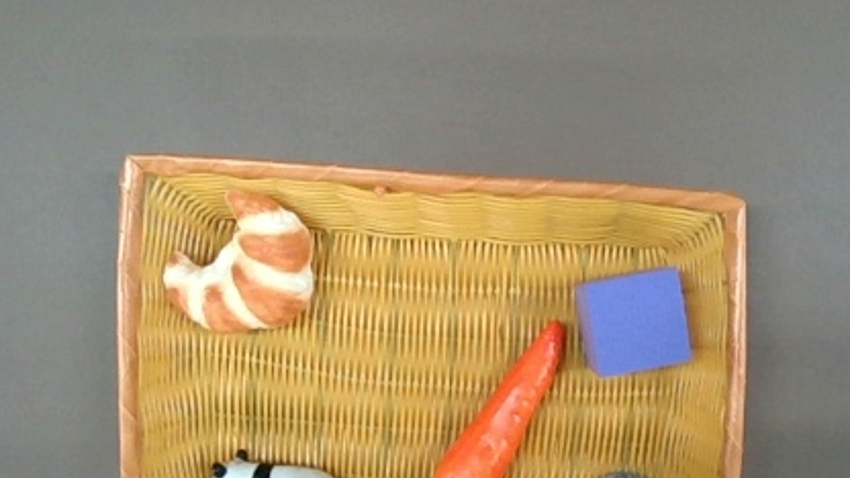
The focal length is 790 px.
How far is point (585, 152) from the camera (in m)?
0.556
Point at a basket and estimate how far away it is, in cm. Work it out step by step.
Position in the image: (440, 270)
Opposite edges: (119, 372), (743, 412)
Span in the image = √((743 − 119)² + (412 − 372)²) = 625 px
True span ≈ 39.8 cm
Depth = focal length × true span / span in the image = 790 × 39.8 / 625 = 50.3 cm
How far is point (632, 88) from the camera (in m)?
0.553
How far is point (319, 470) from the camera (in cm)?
56.0
